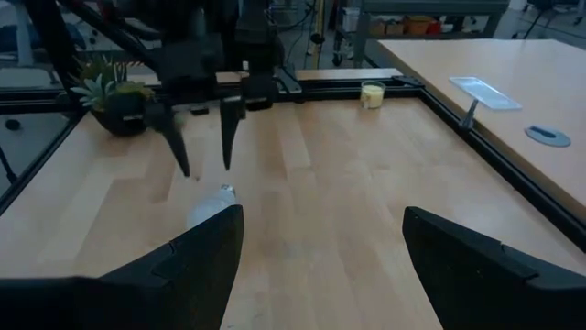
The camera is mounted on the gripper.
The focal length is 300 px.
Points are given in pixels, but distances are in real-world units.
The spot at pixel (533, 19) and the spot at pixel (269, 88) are 4.579 m apart.
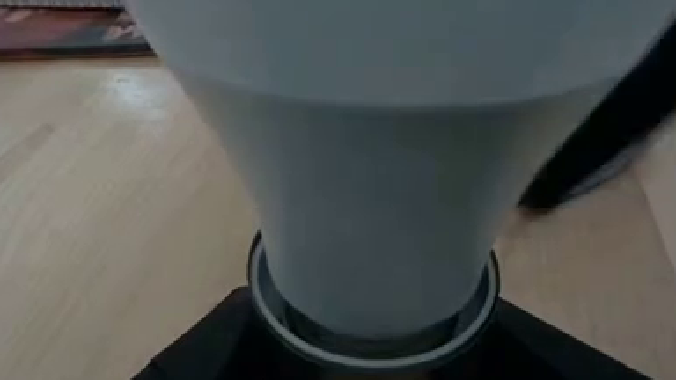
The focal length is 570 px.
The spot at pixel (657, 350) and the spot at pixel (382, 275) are 0.141 m apart.
